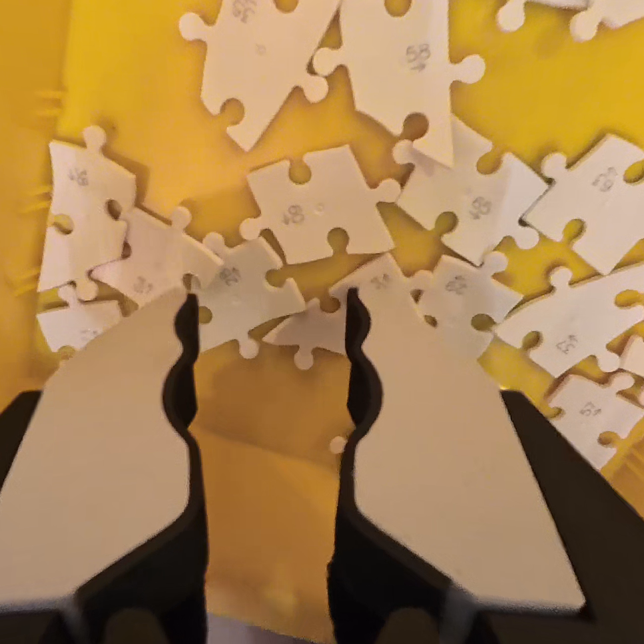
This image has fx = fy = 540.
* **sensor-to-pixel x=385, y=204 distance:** 136 mm.
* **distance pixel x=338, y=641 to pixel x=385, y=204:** 112 mm.
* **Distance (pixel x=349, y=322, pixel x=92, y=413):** 59 mm.
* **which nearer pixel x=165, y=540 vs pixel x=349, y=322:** Pixel x=165, y=540.
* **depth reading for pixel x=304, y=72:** 122 mm.
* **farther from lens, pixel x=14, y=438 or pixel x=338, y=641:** Pixel x=338, y=641.
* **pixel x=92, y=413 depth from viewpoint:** 85 mm.
